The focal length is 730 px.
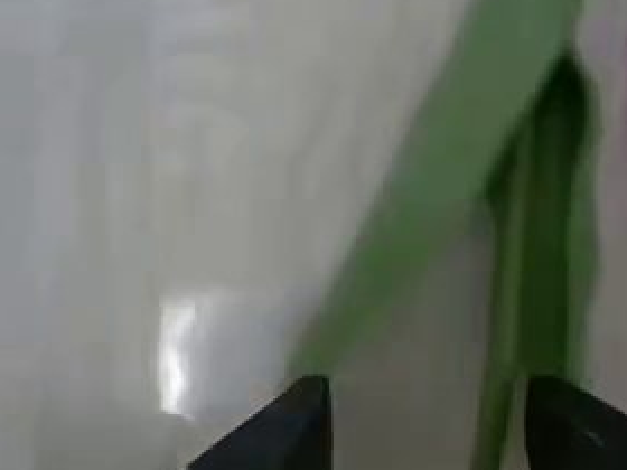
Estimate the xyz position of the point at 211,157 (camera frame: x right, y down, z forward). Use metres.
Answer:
(-0.018, -0.013, 0.131)

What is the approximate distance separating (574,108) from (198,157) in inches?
2.63

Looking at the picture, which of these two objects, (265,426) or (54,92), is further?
(54,92)

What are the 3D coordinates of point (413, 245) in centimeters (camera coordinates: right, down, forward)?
(1.7, 0.2, 12.5)

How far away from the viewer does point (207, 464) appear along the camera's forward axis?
0.077 meters

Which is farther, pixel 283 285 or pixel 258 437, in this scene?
pixel 283 285

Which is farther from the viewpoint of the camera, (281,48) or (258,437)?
(281,48)

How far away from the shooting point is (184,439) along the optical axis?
12.2cm

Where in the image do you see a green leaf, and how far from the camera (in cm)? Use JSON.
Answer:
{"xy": [457, 124], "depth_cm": 12.9}

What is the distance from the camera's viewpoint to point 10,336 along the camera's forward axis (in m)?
0.126

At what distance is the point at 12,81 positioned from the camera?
0.443 ft

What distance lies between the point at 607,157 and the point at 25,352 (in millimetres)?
107

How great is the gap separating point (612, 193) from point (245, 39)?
0.234ft

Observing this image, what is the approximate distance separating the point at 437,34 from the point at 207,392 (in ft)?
0.249

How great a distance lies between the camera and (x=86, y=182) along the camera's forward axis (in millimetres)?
131

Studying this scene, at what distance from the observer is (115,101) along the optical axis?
133 millimetres

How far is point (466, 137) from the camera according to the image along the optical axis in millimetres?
128

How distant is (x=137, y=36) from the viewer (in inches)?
5.34
